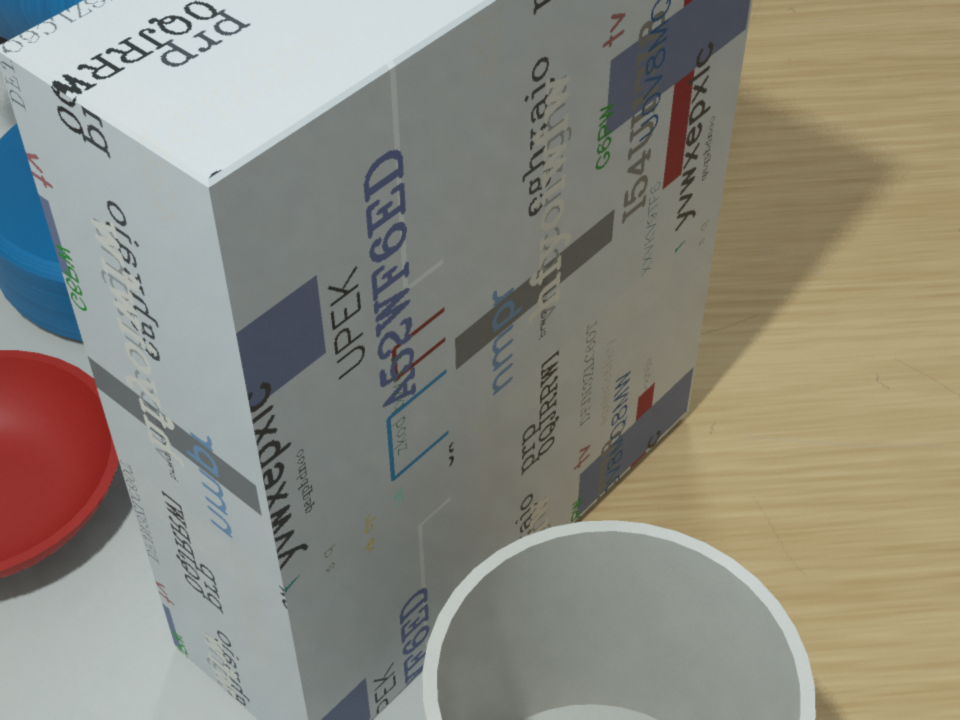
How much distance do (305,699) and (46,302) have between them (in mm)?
185

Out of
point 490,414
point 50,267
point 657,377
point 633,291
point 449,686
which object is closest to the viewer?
point 449,686

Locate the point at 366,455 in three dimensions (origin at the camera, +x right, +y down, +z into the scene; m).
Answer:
(-0.025, 0.021, 0.313)

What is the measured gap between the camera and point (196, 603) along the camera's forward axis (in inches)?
14.37

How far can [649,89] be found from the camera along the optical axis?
33.0 cm

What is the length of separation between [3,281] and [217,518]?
0.664 ft

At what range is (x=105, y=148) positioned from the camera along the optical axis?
248 mm

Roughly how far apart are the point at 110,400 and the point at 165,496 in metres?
0.027

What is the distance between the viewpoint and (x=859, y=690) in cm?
39.6

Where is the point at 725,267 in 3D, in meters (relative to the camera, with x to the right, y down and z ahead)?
(0.087, -0.033, 0.510)

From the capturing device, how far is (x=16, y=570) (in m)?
0.400

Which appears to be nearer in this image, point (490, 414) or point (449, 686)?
point (449, 686)

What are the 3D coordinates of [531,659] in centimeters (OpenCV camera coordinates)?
(1.3, 7.5, 36.2)

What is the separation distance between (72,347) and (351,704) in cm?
17.6

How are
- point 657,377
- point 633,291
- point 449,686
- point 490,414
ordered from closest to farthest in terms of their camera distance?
1. point 449,686
2. point 490,414
3. point 633,291
4. point 657,377

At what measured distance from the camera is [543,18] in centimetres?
28.1

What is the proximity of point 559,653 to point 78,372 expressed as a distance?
178 millimetres

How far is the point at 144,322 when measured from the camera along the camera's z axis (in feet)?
0.923

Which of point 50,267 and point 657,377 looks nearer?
point 657,377

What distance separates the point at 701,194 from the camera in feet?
1.254

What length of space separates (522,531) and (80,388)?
14.5cm

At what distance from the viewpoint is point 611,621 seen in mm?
356
